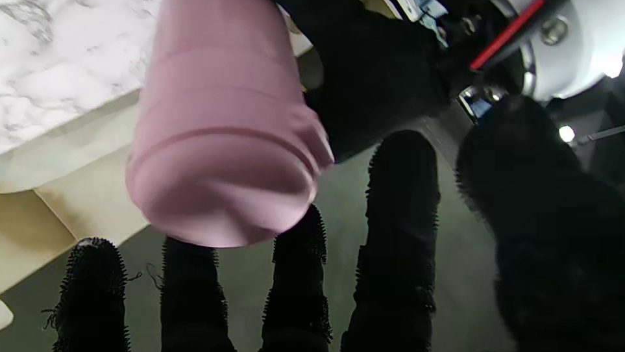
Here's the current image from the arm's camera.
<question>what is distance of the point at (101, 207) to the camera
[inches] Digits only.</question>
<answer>22.1</answer>
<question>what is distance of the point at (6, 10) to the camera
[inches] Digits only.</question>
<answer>8.9</answer>
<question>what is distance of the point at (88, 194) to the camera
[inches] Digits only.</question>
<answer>21.8</answer>
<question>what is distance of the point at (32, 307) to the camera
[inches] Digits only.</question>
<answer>18.2</answer>
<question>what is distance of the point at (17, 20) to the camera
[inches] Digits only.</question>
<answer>9.5</answer>
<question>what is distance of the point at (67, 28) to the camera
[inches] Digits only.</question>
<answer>11.2</answer>
